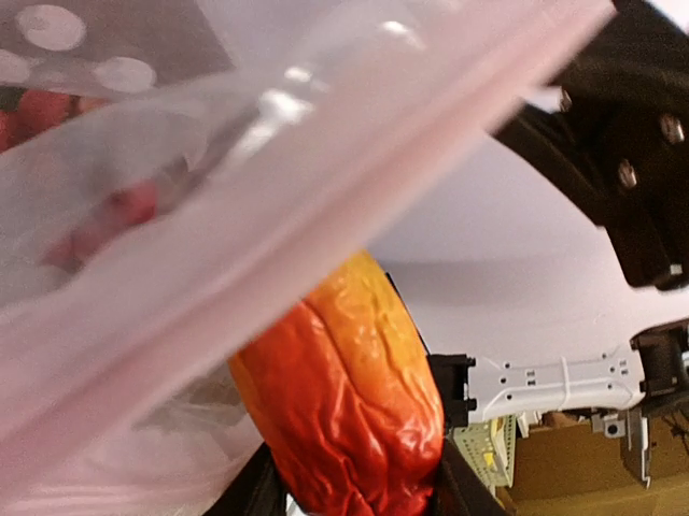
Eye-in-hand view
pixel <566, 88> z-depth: 2.6 inches
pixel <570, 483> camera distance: 71.9 inches
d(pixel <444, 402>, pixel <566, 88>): 12.6 inches
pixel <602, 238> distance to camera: 17.3 inches
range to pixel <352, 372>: 2.8 inches
